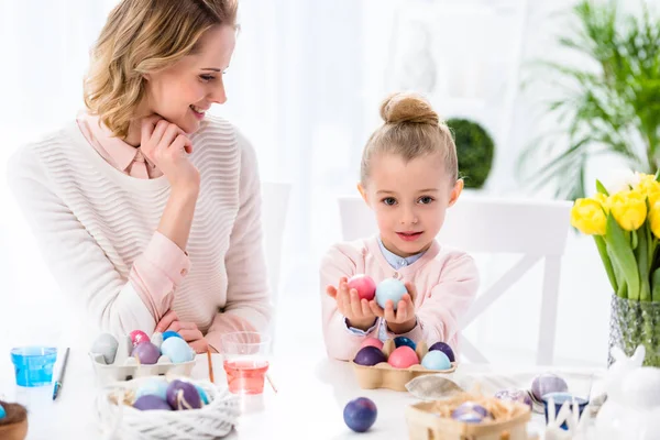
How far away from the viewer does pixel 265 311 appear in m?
2.23

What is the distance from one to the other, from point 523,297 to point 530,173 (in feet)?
2.35

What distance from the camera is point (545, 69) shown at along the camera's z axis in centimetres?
482

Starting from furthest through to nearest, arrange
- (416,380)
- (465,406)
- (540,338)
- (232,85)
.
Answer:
(232,85)
(540,338)
(416,380)
(465,406)

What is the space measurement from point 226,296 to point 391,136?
0.62 m

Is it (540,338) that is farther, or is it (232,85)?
(232,85)

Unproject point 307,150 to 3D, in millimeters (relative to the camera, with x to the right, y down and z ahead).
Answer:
(-125, -386, 4809)

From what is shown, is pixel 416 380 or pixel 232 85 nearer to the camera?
pixel 416 380

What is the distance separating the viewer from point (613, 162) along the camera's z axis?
16.3ft

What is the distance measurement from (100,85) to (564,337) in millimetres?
3511

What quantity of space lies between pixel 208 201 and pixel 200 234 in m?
0.08

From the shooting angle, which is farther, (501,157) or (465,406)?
(501,157)

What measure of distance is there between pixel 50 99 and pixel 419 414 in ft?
9.89

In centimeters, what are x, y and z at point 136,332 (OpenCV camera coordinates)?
(-35, 21, 159)

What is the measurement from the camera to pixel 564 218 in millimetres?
2279

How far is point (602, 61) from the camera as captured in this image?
4.17 m

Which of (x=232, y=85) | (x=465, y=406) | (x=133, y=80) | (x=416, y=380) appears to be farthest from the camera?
(x=232, y=85)

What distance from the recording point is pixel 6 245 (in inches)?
143

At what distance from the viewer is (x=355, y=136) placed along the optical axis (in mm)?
4938

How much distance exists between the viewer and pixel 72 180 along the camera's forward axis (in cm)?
200

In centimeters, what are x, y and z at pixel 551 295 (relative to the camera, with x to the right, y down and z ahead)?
(59, 20, 230)

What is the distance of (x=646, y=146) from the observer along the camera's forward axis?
415 centimetres

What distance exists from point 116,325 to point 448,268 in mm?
741
